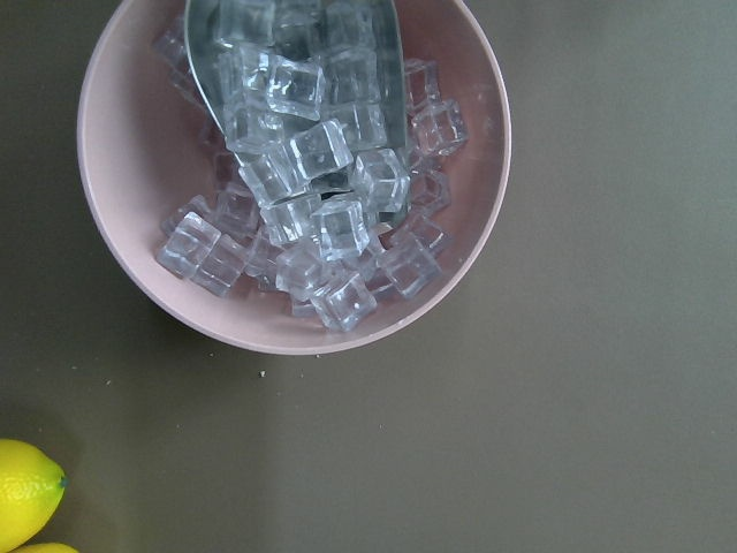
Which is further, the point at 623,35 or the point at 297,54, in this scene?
the point at 623,35

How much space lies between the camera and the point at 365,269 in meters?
0.271

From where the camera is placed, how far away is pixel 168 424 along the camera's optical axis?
34.5 centimetres

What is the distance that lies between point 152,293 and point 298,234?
0.239 feet

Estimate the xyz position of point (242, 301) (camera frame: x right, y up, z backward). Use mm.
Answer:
(-71, -15, -295)

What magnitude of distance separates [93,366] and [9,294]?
2.77 inches

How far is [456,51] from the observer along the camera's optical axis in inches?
10.55

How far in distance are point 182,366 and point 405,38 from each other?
9.48 inches

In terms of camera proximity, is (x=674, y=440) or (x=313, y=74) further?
(x=674, y=440)

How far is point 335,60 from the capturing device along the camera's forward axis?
0.254 metres

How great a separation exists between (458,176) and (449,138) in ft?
0.072

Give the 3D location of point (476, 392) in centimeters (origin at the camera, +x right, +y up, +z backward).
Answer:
(7.0, -7.7, -35.0)

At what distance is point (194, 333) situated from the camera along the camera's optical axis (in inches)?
13.53

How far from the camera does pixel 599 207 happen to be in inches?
13.72

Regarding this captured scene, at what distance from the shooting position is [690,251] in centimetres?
35.1

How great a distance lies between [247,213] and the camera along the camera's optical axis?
0.288 meters

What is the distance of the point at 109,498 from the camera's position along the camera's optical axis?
0.345m

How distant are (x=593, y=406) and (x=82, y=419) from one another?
33.4 centimetres

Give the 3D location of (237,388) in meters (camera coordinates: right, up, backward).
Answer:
(-0.086, -0.074, -0.346)

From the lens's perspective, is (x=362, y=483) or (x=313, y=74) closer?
(x=313, y=74)

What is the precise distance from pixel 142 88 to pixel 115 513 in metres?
0.266
